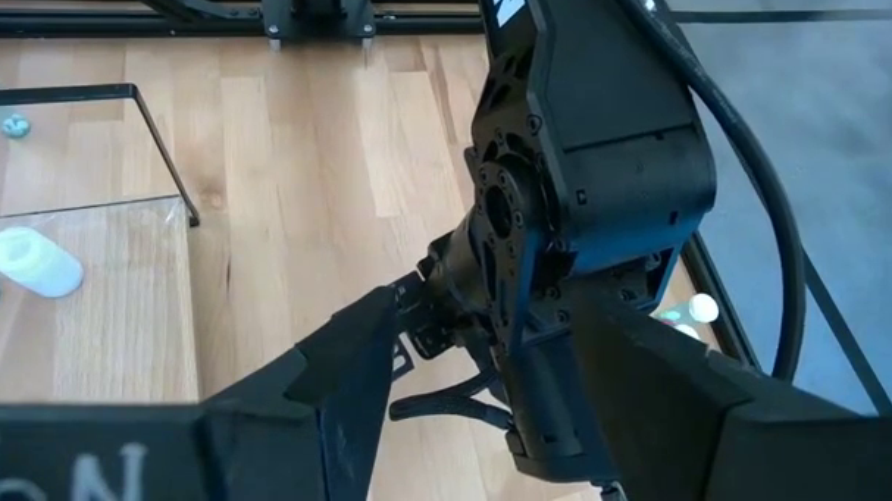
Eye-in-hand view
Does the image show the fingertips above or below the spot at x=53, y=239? Below
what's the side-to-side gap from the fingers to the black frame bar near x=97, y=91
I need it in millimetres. Left by 212 mm
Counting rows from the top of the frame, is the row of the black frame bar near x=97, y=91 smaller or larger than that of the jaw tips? Smaller
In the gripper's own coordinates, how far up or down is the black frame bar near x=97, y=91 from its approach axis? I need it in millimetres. Up by 37 mm
